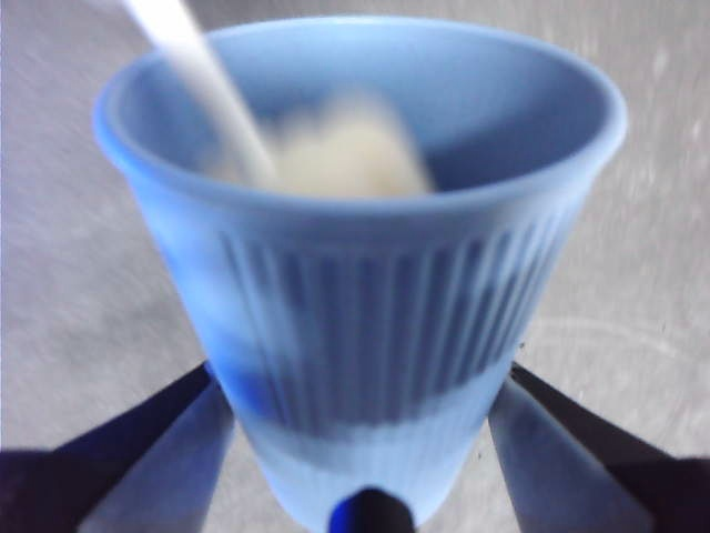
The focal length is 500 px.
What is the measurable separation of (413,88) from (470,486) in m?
0.36

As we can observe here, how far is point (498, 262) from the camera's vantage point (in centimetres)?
6.8

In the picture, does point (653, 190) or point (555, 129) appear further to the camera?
point (653, 190)

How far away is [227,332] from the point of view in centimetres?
7.7

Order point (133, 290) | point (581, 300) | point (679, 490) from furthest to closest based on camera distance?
point (581, 300) → point (133, 290) → point (679, 490)

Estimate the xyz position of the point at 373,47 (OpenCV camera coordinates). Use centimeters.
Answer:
(0.2, -4.7, 10.8)

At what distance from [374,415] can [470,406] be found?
0.02 m

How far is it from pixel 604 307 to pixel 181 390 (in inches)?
15.34

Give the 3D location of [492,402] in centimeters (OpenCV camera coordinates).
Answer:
(2.7, 3.0, 10.7)

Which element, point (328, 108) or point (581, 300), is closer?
point (328, 108)

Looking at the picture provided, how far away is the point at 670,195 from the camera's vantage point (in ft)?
1.36

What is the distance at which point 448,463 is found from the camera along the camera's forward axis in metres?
0.10

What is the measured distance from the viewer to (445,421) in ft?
0.30

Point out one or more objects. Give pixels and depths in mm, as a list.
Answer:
- cup [367, 289]: 65 mm

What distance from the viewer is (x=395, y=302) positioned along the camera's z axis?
67 mm

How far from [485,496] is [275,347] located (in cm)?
39.2

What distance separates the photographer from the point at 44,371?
7.59 inches

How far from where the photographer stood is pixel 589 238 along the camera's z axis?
0.37 meters
